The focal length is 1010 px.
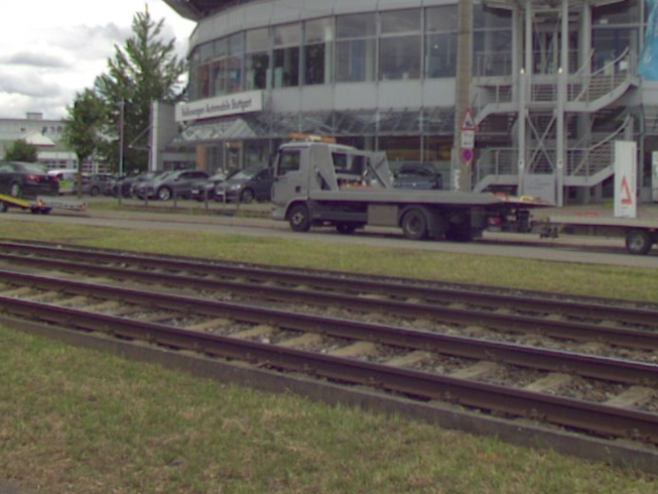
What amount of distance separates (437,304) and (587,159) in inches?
1030

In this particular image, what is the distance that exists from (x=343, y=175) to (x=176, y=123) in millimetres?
41995

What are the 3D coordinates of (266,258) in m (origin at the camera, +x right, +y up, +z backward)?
(-1.06, -0.18, -17.13)

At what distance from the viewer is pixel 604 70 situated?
4631 cm

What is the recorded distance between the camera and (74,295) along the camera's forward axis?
1252 centimetres

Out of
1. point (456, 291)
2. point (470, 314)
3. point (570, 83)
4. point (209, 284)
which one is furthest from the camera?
point (570, 83)

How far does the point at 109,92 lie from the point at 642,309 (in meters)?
67.5

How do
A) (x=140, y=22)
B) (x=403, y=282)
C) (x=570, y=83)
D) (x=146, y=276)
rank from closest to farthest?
(x=403, y=282), (x=146, y=276), (x=570, y=83), (x=140, y=22)

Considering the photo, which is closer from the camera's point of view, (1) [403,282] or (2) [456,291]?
(2) [456,291]

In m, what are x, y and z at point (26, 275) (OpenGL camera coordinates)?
(-4.88, -0.45, -16.18)

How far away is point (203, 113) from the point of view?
56.3 metres

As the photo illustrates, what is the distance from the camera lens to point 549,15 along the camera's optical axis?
3872 cm

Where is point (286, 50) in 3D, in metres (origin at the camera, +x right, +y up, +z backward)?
(-2.29, 10.19, -52.97)

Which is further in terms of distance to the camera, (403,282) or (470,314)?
(403,282)

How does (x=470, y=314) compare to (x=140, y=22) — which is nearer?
(x=470, y=314)

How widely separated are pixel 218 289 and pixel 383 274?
2892 mm

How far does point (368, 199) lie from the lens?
2662 centimetres

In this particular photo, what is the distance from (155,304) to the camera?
37.2ft

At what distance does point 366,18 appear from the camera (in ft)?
149

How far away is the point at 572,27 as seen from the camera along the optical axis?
41997mm

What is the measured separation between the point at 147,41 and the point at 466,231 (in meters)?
56.0

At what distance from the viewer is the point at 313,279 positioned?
15.0 meters

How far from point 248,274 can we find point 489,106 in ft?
94.0
